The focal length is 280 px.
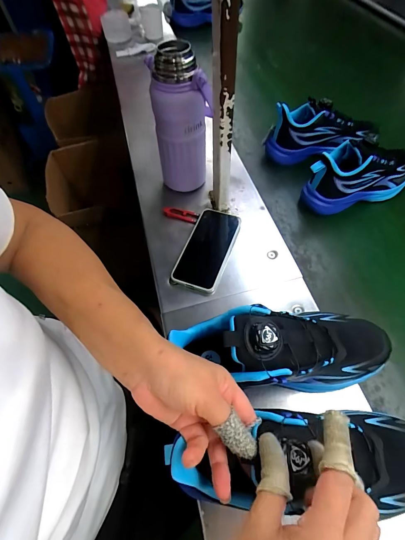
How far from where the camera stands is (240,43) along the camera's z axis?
43.14 inches

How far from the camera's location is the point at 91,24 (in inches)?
44.63

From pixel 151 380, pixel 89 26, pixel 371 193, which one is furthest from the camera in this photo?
pixel 89 26

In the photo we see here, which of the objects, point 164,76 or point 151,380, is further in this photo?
point 164,76

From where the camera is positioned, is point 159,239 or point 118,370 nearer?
point 118,370

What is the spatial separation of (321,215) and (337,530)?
49.4cm

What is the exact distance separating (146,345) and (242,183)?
458 millimetres

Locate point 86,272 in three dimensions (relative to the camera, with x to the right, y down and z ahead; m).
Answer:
(-0.113, 0.002, 0.277)

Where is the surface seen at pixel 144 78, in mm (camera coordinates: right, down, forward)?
(-168, -553, 822)

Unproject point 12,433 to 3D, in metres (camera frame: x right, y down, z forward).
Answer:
(-0.121, 0.104, 0.181)

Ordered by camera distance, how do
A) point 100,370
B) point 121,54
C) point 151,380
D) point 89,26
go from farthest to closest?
point 89,26, point 121,54, point 100,370, point 151,380

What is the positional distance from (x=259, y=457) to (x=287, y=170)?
1.873ft

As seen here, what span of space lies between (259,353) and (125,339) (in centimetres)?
13.4

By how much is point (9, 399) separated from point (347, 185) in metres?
0.561

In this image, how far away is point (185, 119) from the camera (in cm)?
44.9

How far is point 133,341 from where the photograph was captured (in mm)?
236

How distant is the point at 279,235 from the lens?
52.3 cm

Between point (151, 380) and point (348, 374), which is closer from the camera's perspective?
point (151, 380)

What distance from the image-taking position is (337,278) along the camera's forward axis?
0.483 m

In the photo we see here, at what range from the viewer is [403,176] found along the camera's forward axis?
566mm

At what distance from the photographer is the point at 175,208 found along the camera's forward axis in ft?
1.810

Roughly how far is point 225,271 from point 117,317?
0.253m

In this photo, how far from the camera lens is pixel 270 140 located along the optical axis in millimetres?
641
